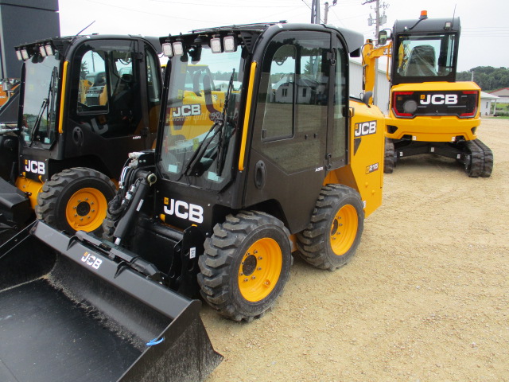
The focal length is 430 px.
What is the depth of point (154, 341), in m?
2.18
